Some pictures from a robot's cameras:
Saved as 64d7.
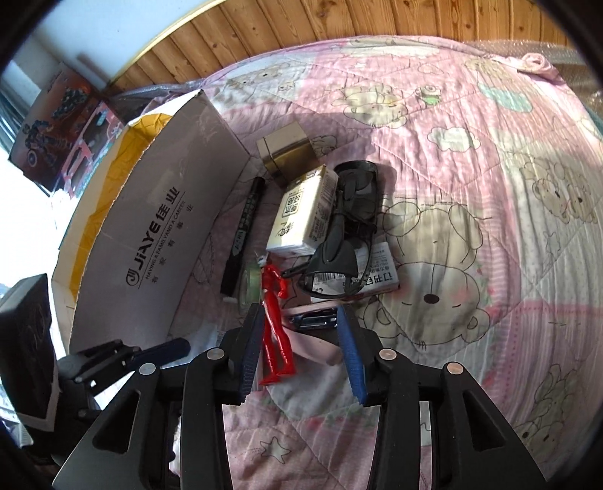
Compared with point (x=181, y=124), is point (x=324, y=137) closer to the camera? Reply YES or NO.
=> NO
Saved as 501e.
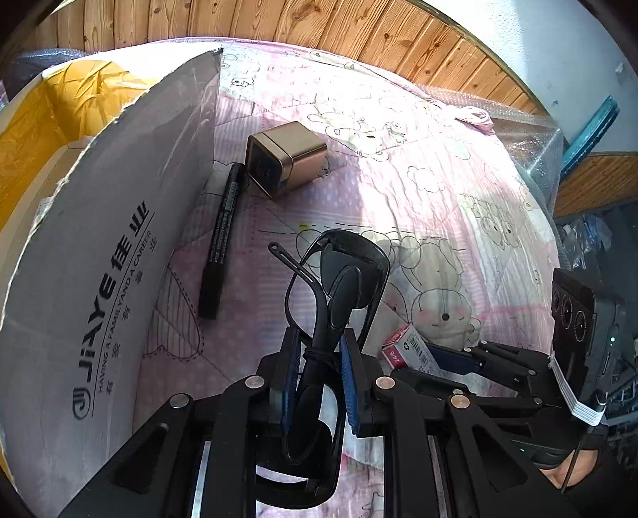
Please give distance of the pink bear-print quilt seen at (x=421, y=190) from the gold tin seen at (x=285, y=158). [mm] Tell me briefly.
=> About 190 millimeters.
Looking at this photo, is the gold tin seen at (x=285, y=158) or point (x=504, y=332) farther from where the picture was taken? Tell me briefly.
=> That's point (x=504, y=332).
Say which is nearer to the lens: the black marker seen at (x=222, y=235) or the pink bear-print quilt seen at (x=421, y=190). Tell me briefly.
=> Closer: the black marker
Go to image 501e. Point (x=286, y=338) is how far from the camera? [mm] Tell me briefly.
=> The camera is 106 millimeters from point (x=286, y=338).
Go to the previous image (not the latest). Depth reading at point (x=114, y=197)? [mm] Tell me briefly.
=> 309 millimeters, roughly.
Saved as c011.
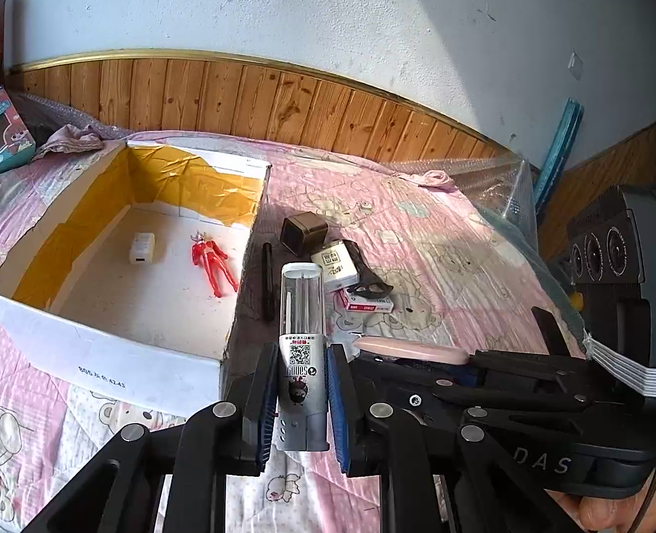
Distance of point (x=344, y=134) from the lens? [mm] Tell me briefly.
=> 764 millimeters or so.
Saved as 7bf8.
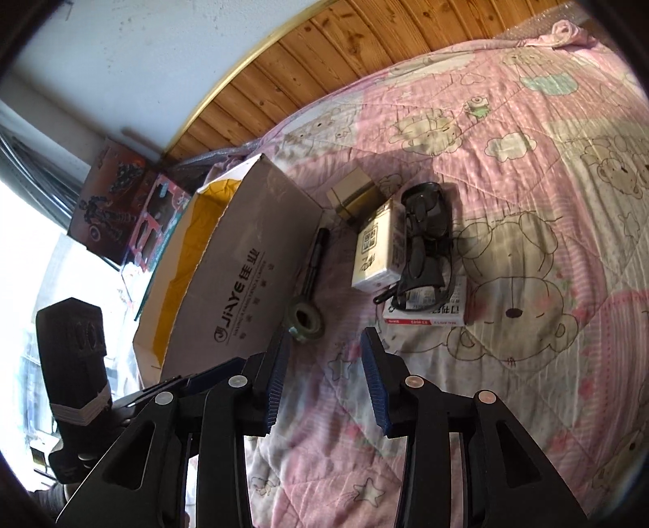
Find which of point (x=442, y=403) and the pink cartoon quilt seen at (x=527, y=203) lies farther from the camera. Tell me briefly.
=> Looks like the pink cartoon quilt seen at (x=527, y=203).
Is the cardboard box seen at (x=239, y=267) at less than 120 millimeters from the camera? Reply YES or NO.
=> NO
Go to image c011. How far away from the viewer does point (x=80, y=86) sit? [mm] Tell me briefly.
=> The camera is 460 millimeters from point (x=80, y=86).
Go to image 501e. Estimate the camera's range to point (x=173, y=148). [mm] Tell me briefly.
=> Estimated at 107 millimeters.
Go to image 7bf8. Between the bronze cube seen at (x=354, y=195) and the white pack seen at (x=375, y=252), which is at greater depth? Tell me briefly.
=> Probably the bronze cube.
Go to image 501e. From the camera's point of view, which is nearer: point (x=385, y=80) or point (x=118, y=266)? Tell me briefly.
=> Point (x=118, y=266) is nearer the lens.
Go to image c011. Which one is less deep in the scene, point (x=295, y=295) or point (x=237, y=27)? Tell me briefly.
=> Looks like point (x=295, y=295).
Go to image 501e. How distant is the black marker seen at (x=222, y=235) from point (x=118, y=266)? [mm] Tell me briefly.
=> Around 90 millimeters, point to point.
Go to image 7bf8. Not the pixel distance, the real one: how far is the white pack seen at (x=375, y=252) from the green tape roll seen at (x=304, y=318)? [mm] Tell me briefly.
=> Straight line: 107 millimeters.
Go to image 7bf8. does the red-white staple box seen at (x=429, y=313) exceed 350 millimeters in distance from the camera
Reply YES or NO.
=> NO
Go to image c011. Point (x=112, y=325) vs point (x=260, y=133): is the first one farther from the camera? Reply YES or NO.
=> NO
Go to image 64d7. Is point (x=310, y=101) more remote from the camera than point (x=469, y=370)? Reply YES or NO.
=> YES
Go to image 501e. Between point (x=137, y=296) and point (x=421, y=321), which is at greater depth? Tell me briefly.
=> Point (x=421, y=321) is further away.
